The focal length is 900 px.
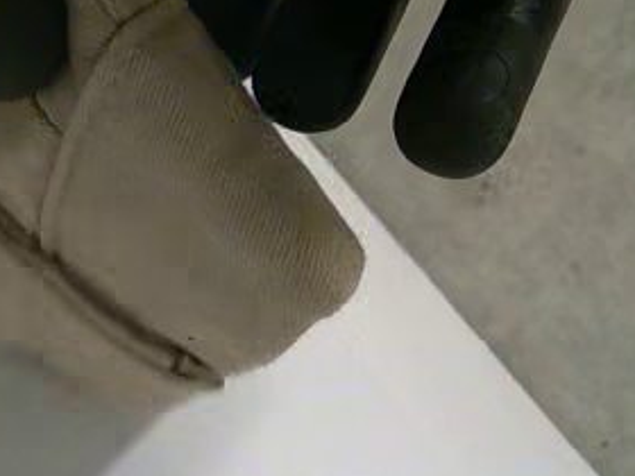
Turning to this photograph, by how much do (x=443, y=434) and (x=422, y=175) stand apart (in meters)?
0.209

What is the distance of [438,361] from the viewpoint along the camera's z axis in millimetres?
605

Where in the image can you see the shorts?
[146,227]

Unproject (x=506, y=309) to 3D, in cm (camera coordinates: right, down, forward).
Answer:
(13.2, 4.9, 67.4)

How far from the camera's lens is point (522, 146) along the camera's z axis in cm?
64.6

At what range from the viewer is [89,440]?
334mm

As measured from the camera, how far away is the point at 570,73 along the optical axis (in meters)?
0.623

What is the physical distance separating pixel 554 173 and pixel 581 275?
0.072 meters

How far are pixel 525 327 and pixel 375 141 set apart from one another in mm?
170

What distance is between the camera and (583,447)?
0.671 metres

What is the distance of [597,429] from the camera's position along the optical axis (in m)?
0.666

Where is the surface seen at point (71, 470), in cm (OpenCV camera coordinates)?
(-8.8, 8.3, 32.0)

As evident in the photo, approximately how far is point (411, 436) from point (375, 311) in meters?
0.095

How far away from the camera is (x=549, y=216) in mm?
648

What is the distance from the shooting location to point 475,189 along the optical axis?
0.665 metres
